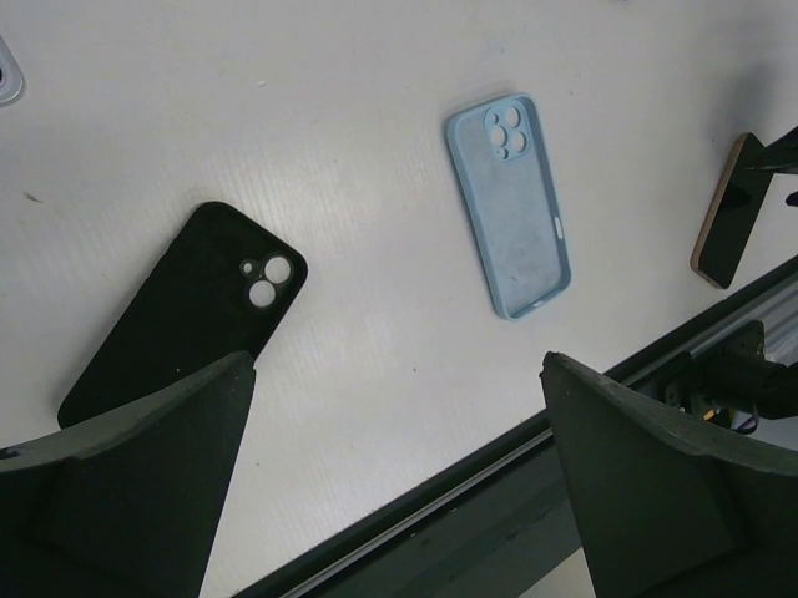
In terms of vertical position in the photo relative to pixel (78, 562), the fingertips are further up.
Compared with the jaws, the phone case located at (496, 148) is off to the right.
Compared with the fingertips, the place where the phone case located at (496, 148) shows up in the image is higher.
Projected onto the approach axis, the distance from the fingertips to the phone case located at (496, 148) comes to 248 millimetres.
